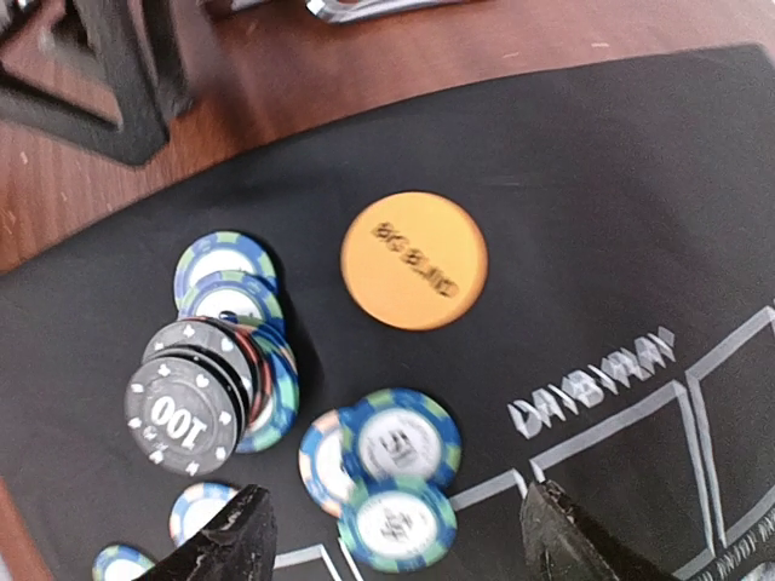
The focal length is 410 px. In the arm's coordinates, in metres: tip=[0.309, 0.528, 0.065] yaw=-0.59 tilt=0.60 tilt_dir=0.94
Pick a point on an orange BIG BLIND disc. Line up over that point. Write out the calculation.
Orange BIG BLIND disc: at (414, 260)
Spot straight below the gripper: (396, 471)
Gap right in the image ≈ 0.008 m
Gap up in the image ≈ 0.073 m
Image right, in the arm's axes = (cos(yaw), sin(yaw)) = (cos(-0.59), sin(-0.59)) = (0.831, -0.556)
Image up, in the arm's axes = (-sin(yaw), cos(yaw)) = (0.556, 0.831)
Move = gap right × image right + gap up × image up = 0.008 × (0.831, -0.556) + 0.073 × (0.556, 0.831) = (0.047, 0.056) m
Goal = tip + move = (0.309, 0.528) + (0.047, 0.056) = (0.356, 0.584) m
Length of the move = √(0.047² + 0.056²) = 0.073 m
Already lined up (within 0.02 m)? 0.073 ≥ 0.02, so no
